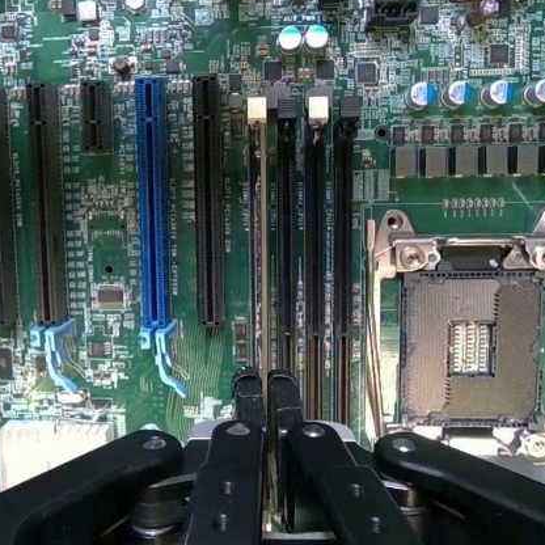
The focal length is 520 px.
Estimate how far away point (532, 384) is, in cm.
18.9
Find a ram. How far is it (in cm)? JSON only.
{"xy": [262, 245], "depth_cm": 19.0}
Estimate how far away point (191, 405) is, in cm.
20.1
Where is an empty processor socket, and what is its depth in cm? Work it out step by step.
Location: (474, 343)
Endpoints: (472, 422), (475, 272)
Span in the image = sqrt((475 - 472)^2 + (422 - 272)^2) = 150 px
True span: about 5.6 cm
Distance = focal length * true span / span in the image = 520 * 5.6 / 150 = 19.4 cm
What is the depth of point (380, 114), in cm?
18.6
